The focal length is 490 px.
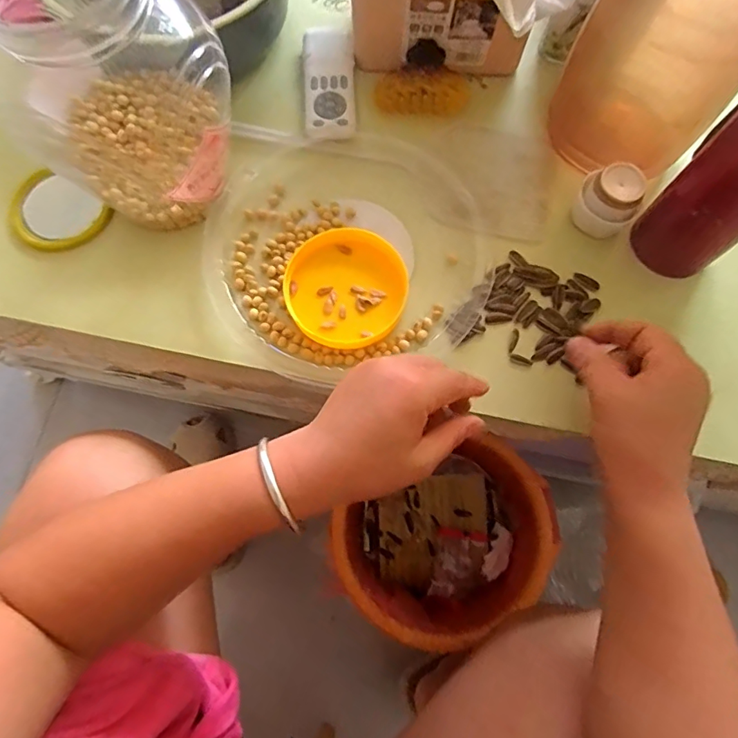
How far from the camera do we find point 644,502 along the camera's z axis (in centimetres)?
29.0

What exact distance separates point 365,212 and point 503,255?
12.6 centimetres

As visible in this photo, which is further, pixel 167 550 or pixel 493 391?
pixel 493 391

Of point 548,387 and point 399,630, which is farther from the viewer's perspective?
point 399,630

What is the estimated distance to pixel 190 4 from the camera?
343 millimetres

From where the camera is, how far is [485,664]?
0.404m

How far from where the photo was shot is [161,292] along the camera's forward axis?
0.411m

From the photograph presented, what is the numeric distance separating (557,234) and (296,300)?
23.7cm

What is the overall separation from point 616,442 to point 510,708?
22.3cm

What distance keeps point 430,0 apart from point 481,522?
55.4cm

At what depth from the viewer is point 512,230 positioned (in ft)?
1.409

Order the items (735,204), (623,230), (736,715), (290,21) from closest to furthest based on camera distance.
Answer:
(736,715) < (735,204) < (623,230) < (290,21)

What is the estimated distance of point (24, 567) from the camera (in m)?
0.289

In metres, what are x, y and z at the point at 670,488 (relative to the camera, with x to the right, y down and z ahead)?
(0.173, 0.069, 0.282)

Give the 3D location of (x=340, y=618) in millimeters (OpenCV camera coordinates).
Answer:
(-47, 417, 818)

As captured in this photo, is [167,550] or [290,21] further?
[290,21]

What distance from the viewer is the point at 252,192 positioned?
43.2cm

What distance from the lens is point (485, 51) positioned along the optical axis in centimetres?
45.6

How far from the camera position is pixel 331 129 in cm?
44.9

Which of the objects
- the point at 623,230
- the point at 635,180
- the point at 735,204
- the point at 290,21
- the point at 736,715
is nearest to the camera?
the point at 736,715

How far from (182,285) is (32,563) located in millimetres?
224

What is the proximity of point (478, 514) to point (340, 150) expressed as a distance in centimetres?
45.3

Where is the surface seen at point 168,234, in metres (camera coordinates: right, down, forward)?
(-0.177, -0.119, 0.432)
